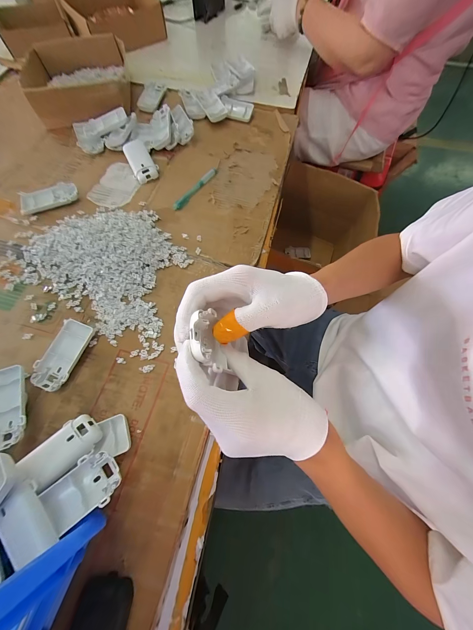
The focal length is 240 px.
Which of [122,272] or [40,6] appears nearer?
[122,272]

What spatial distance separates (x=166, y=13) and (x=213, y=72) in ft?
1.082

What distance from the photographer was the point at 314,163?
75.1 centimetres

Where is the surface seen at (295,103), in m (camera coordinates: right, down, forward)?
(0.136, -0.489, 0.553)

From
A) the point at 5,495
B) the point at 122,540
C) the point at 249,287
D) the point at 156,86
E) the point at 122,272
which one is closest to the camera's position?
the point at 249,287

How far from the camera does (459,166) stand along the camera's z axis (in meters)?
1.337

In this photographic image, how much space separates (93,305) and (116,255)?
0.280 feet

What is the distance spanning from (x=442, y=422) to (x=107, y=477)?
0.384 m

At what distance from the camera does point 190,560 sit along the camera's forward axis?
0.879 ft

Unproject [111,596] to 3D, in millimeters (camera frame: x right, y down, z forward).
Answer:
(-123, 278, 236)

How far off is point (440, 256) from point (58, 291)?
525 millimetres

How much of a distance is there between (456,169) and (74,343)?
6.457 ft

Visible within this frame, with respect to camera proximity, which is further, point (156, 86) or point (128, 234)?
point (156, 86)

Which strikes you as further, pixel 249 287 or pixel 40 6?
pixel 40 6

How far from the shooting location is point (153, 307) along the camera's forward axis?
14.69 inches

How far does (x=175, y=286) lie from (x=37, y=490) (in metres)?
0.287

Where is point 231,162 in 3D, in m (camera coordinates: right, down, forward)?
(-0.011, -0.317, 0.498)

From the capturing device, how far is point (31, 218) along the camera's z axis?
16.78 inches

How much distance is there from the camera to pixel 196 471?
11.66 inches

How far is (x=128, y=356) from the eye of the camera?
34.5 centimetres

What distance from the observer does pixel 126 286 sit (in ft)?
1.232

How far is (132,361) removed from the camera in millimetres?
343

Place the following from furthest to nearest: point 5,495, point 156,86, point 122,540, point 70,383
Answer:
point 156,86
point 70,383
point 122,540
point 5,495
